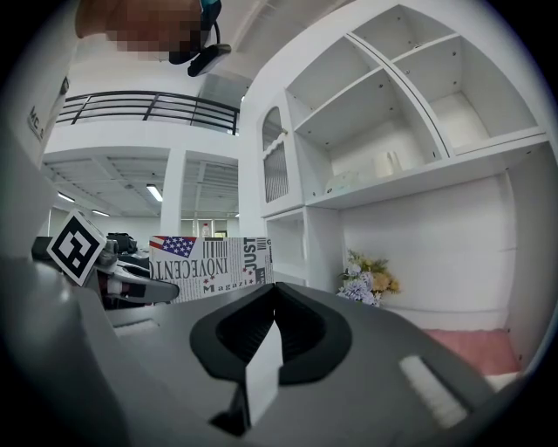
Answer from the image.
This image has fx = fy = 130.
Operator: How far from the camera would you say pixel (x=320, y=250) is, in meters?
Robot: Maybe 0.475 m.
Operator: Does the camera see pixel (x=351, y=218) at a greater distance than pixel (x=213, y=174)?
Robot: No
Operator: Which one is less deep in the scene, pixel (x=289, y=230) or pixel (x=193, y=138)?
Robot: Pixel (x=289, y=230) is closest.
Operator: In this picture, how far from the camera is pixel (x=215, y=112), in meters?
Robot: Looks like 1.813 m.
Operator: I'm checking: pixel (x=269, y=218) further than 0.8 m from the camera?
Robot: No
